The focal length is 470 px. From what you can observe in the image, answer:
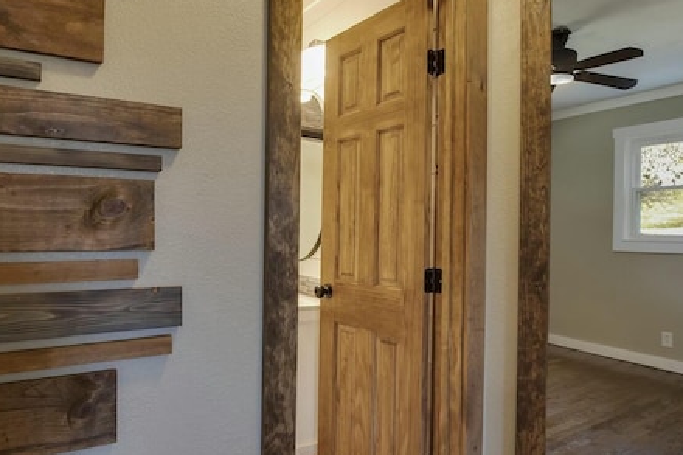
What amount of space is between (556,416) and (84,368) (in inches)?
124

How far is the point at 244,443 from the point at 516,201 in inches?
47.5

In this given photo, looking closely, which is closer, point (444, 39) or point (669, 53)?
point (444, 39)

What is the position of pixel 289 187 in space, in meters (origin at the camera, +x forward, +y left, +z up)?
(1.26, 0.14, 0.11)

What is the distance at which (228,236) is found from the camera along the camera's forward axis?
1.20m

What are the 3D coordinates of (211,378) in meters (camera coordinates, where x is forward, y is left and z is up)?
(1.18, 0.32, -0.38)

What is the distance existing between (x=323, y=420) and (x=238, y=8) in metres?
1.86

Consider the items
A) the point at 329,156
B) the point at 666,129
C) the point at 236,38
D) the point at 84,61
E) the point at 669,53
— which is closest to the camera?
the point at 84,61

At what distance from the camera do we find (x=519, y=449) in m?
1.70

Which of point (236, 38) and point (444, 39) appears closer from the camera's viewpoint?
point (236, 38)

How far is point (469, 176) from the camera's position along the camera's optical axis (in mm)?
1675

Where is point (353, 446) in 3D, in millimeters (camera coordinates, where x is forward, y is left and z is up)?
(2113, -49, -972)

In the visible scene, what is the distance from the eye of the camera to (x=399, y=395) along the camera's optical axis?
188 centimetres

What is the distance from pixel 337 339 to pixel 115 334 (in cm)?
130

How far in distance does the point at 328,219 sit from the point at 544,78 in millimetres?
1113

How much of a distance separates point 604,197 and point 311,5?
3.68 metres

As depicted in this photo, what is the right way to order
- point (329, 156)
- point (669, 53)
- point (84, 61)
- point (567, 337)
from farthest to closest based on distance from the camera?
point (567, 337) → point (669, 53) → point (329, 156) → point (84, 61)

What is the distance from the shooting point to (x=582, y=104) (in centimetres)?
488

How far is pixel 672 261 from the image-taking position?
429cm

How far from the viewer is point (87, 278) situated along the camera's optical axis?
3.30 ft

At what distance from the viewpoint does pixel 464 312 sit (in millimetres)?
1684

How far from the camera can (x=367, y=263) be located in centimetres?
205

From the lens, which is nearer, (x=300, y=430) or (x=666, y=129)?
(x=300, y=430)
